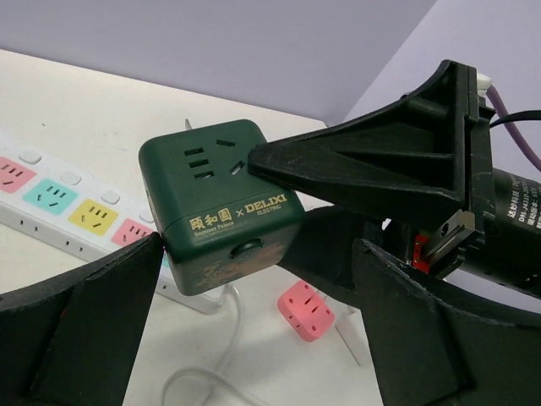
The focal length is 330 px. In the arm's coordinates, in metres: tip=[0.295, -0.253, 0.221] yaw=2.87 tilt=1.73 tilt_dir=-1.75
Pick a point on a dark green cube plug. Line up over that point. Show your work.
Dark green cube plug: at (228, 224)
Where the gripper would land: (256, 244)
Error right in the image ≈ -0.020 m
Error up in the image ≈ -0.013 m (measured parallel to the ground, though from here the point appears above the landing spot)
Image right, in the arm's axes = (cos(yaw), sin(yaw)) = (cos(2.87), sin(2.87)) = (-0.963, 0.268)
Image up, in the arm's axes = (-sin(yaw), cos(yaw)) = (-0.268, -0.963)
Move = error right * image right + error up * image up = -0.020 * (-0.963, 0.268) + (-0.013) * (-0.268, -0.963) = (0.023, 0.007) m
Goal = tip + move = (0.295, -0.253) + (0.023, 0.007) = (0.318, -0.246) m
Length of the move = sqrt(0.023^2 + 0.007^2) = 0.024 m
Lined up before moving (within 0.02 m)? 0.024 >= 0.02, so no
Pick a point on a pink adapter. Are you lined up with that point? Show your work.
Pink adapter: at (301, 306)
Where the gripper would land: (256, 244)
Error right in the image ≈ 0.154 m
Error up in the image ≈ 0.121 m (measured parallel to the ground, though from here the point appears below the landing spot)
Image right, in the arm's axes = (cos(yaw), sin(yaw)) = (cos(2.87), sin(2.87)) = (-0.963, 0.268)
Image up, in the arm's axes = (-sin(yaw), cos(yaw)) = (-0.268, -0.963)
Move = error right * image right + error up * image up = 0.154 * (-0.963, 0.268) + 0.121 * (-0.268, -0.963) = (-0.181, -0.075) m
Goal = tip + move = (0.295, -0.253) + (-0.181, -0.075) = (0.114, -0.328) m
Length of the move = sqrt((-0.181)^2 + (-0.075)^2) = 0.196 m
Lined up (within 0.02 m)? 0.196 >= 0.02, so no
